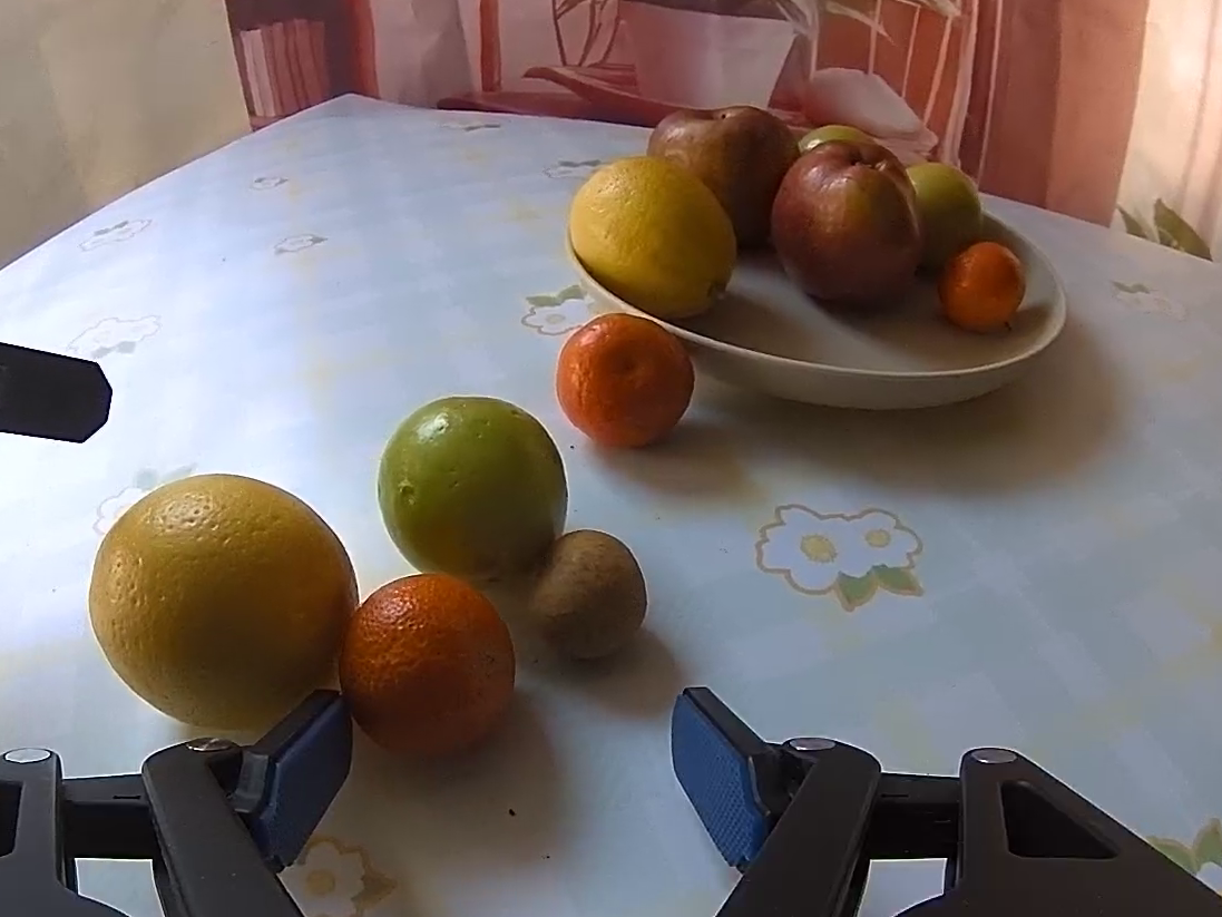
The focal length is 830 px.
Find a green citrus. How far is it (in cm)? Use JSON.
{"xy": [473, 486], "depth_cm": 18.3}
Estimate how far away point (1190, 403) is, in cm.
24.1
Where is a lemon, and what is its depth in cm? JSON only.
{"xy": [652, 235], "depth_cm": 25.9}
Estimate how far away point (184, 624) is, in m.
0.146
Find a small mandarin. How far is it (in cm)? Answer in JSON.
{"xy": [980, 285], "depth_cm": 25.9}
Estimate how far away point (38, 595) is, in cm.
22.0
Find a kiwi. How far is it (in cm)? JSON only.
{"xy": [590, 578], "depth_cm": 17.8}
